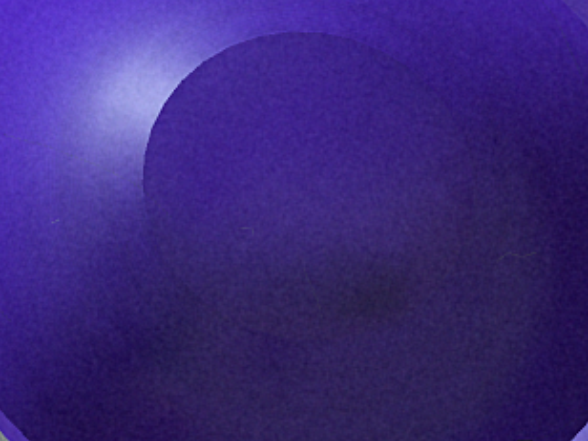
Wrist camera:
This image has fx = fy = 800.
Q: Looking at this photo, what's the depth of the bowl at 285,199?
Options: 57.6 centimeters | 23.6 centimeters | 15.2 centimeters | 36.9 centimeters
A: 15.2 centimeters
Q: Which is closer to where the photo was taken from, the point at 262,390 or the point at 424,60?
Options: the point at 262,390 | the point at 424,60
A: the point at 424,60
Q: is the point at 325,317 closer than 31 centimeters to the camera
Options: Yes | No
A: Yes
Q: From where this photo was taken, how far away is the point at 451,403?
Options: 7.6 centimeters | 15.1 centimeters | 58.6 centimeters | 29.7 centimeters
A: 15.1 centimeters
Q: need distance the bowl at 285,199 to the point at 424,60
Options: 3.7 centimeters | 7.2 centimeters | 27.9 centimeters | 14.2 centimeters
A: 3.7 centimeters
Q: Depth reading at the point at 485,230?
Options: 29.6 centimeters | 14.7 centimeters
A: 14.7 centimeters
